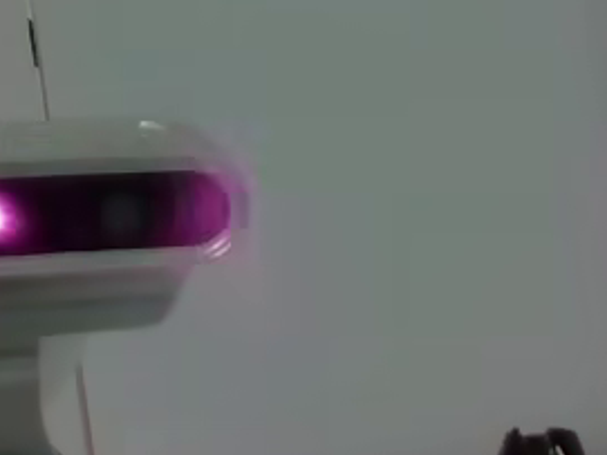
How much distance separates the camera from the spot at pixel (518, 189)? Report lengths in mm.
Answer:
791
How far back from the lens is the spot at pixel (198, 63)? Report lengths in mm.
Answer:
726
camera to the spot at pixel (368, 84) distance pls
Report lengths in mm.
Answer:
754
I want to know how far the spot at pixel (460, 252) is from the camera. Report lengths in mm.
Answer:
788
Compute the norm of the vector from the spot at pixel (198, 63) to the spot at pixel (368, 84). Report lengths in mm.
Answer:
98
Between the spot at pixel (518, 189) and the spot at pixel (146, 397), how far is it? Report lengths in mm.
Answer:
244
